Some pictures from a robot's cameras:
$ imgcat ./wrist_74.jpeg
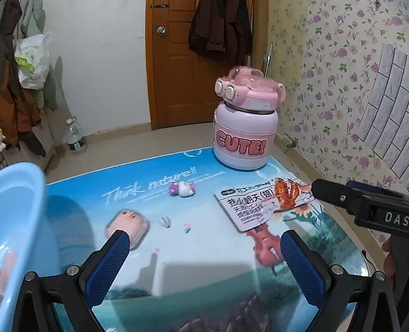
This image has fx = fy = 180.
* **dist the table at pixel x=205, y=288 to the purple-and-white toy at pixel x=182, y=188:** 132 millimeters
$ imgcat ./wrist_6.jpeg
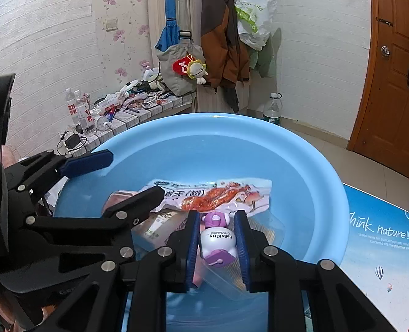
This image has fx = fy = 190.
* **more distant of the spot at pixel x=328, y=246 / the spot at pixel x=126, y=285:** the spot at pixel x=328, y=246
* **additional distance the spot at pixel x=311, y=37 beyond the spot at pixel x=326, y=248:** 888 millimeters
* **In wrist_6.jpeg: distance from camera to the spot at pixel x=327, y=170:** 143 millimeters
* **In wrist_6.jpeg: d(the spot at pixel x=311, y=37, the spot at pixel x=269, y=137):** 1390 millimeters
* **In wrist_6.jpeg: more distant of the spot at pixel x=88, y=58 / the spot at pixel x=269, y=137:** the spot at pixel x=88, y=58
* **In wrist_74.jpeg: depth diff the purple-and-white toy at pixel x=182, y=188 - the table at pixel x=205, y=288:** 94 millimeters
